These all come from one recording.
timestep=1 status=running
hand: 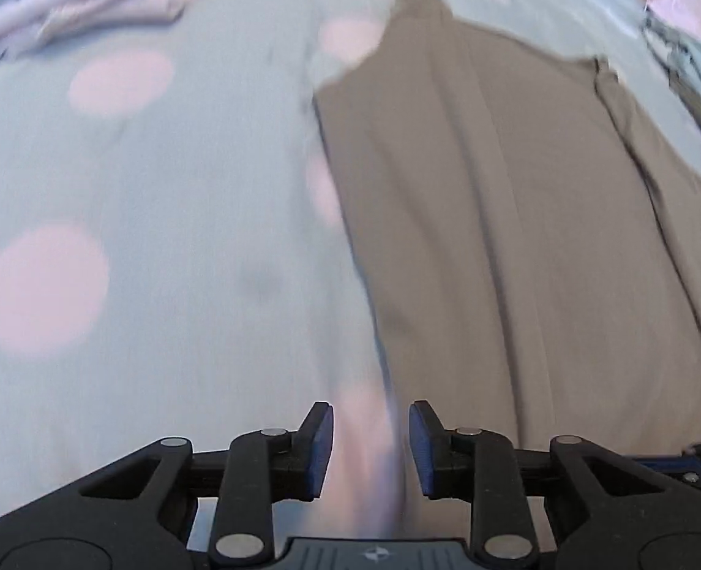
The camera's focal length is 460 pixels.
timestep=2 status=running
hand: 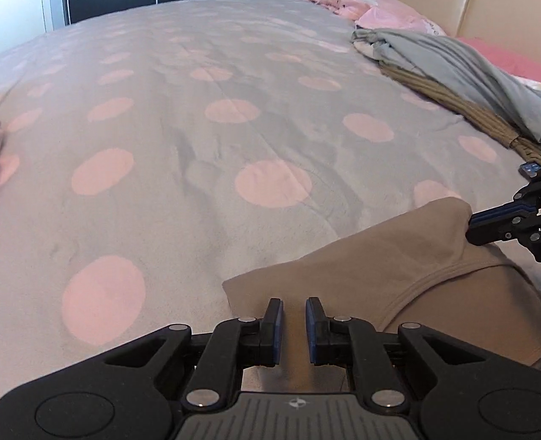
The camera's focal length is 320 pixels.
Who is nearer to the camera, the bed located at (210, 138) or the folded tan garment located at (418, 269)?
The folded tan garment.
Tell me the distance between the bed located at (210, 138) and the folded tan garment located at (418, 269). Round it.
26 cm.
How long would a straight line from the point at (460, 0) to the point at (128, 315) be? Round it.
146 cm.
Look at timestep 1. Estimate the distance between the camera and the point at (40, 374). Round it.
17 cm.
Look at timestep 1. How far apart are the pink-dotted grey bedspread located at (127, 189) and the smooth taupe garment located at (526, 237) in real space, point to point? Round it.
24 cm.
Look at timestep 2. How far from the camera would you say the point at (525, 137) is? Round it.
42 cm.
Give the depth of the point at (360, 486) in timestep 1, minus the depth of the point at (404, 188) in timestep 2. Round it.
-12 cm.
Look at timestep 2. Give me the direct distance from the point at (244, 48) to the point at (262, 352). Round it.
67 cm.
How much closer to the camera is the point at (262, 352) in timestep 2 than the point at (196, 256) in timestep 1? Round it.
12 cm.
